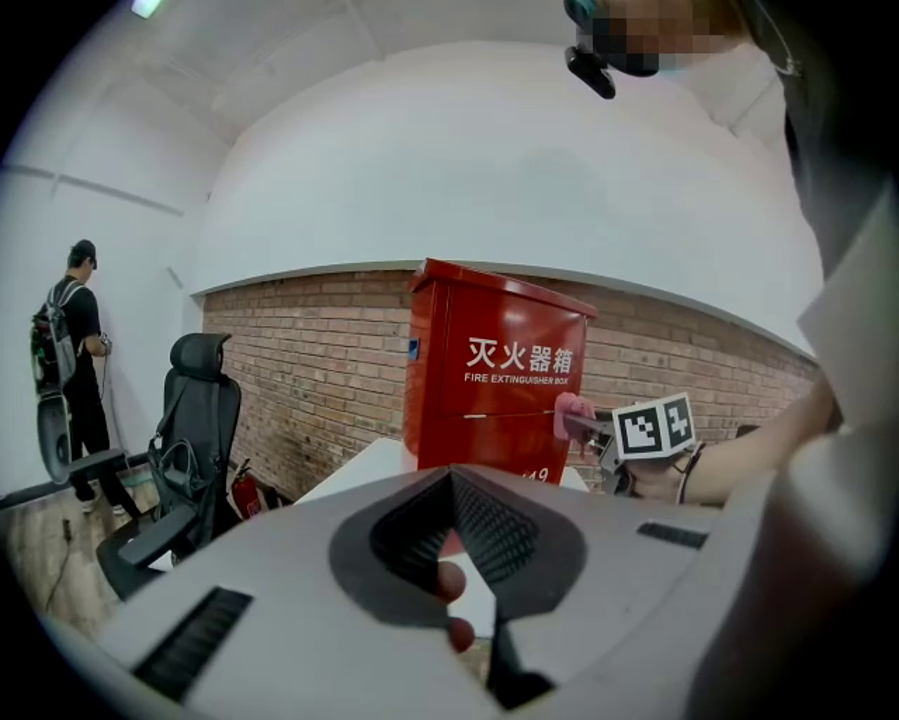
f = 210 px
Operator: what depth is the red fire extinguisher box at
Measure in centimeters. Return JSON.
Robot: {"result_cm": 32.1}
